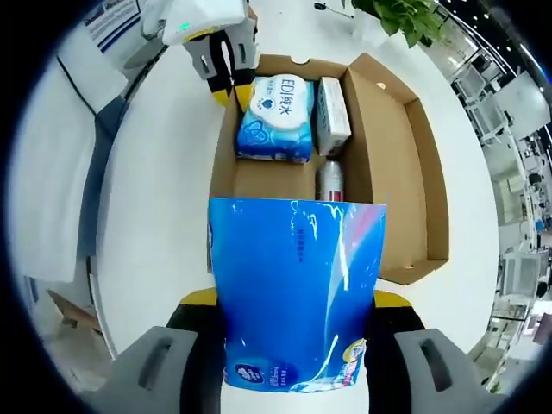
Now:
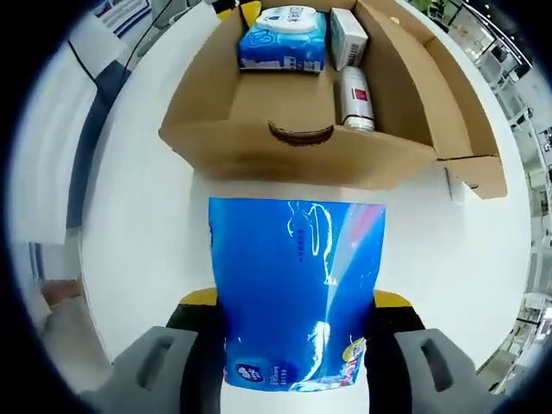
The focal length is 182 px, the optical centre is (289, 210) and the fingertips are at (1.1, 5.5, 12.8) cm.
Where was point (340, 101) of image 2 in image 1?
[320, 196]
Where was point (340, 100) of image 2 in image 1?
[320, 195]
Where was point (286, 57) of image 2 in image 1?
[278, 153]
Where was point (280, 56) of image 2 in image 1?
[273, 152]
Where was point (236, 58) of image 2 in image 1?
[234, 148]
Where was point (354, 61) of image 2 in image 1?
[336, 150]
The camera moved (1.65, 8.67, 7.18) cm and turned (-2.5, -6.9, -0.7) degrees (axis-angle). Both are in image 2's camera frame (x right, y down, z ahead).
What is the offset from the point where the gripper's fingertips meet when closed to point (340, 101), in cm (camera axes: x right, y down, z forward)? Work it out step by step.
In image 1: (320, 196)
Lens distortion: too large to triangulate
Depth ≈ 16.0 cm
Right of the camera ≈ 5.4 cm
Down from the camera ≈ -11.4 cm
From the fingertips = (right, down, depth) − fingertips = (5.4, -11.4, 16.0) − (1.1, 5.5, 12.8) = (4.3, -16.9, 3.2) cm
Between the fingers? no
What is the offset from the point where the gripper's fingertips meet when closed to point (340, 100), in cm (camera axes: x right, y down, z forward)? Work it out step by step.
In image 1: (320, 195)
Lens distortion: too large to triangulate
Depth ≈ 16.1 cm
Right of the camera ≈ 5.4 cm
Down from the camera ≈ -11.6 cm
From the fingertips = (right, down, depth) − fingertips = (5.4, -11.6, 16.1) − (1.1, 5.5, 12.8) = (4.3, -17.1, 3.3) cm
Between the fingers? no
